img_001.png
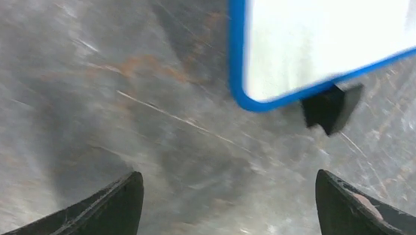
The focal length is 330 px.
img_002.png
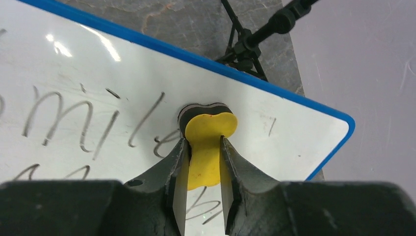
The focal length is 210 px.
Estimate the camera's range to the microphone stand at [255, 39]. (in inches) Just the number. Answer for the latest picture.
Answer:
10.1
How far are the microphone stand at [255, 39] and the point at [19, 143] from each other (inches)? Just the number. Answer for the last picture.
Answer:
9.6
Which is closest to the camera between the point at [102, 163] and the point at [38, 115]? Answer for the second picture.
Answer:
point at [38, 115]
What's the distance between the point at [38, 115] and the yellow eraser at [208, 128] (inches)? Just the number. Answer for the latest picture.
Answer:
4.3
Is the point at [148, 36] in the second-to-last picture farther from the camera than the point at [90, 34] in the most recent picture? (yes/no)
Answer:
Yes.
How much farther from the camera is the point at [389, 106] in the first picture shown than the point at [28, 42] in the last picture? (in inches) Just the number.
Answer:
3.8
